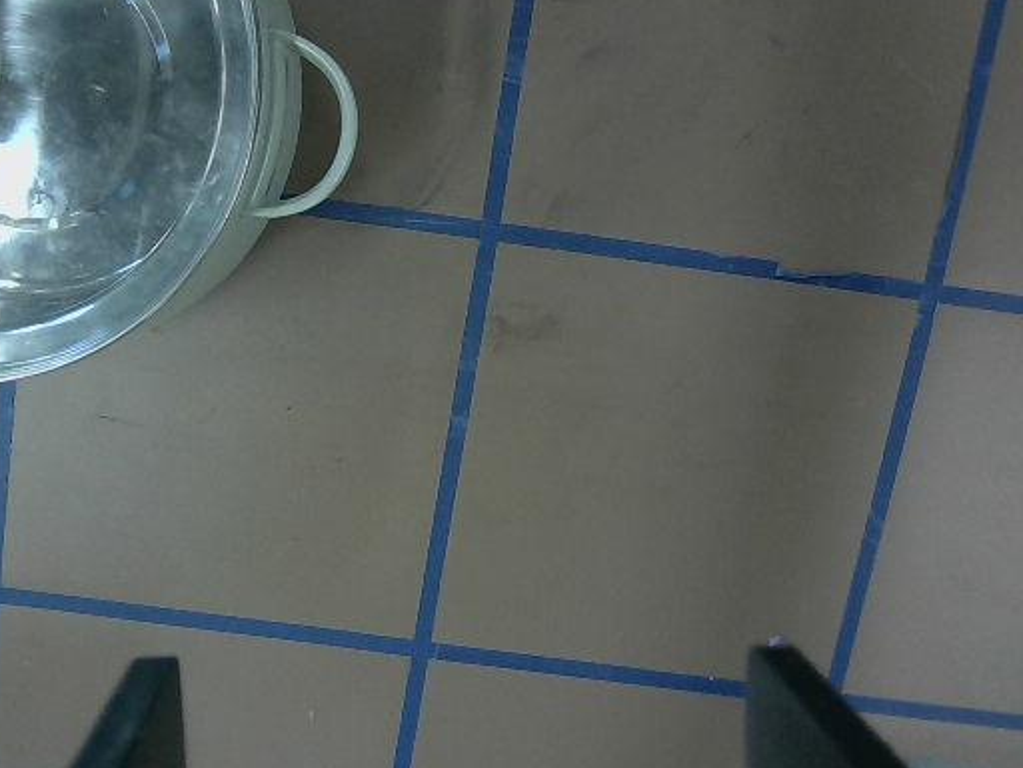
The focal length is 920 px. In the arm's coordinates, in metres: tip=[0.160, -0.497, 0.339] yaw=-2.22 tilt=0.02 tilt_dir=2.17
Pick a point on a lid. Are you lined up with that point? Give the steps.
Lid: at (12, 233)
Spot straight below the gripper: (416, 364)
Gap right in the picture ≈ -0.171 m
Gap up in the picture ≈ 0.073 m
Picture right, in the arm's axes = (cos(yaw), sin(yaw)) = (cos(-2.22), sin(-2.22)) = (-0.605, -0.797)
Picture up, in the arm's axes = (-sin(yaw), cos(yaw)) = (0.797, -0.605)
Move = gap right * picture right + gap up * picture up = -0.171 * (-0.605, -0.797) + 0.073 * (0.797, -0.605) = (0.162, 0.092) m
New position = tip + move = (0.160, -0.497) + (0.162, 0.092) = (0.322, -0.405) m
Length of the move = sqrt(0.162^2 + 0.092^2) = 0.186 m
Lined up (within 0.02 m)? 0.186 >= 0.02, so no
